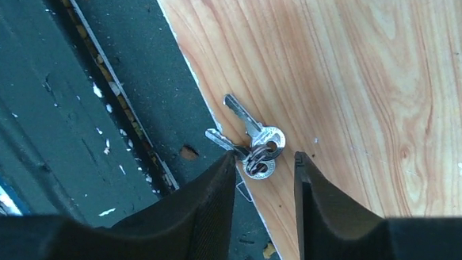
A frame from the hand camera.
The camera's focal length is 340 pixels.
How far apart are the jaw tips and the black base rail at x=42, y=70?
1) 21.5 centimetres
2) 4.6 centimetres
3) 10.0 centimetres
3) 10.0 centimetres
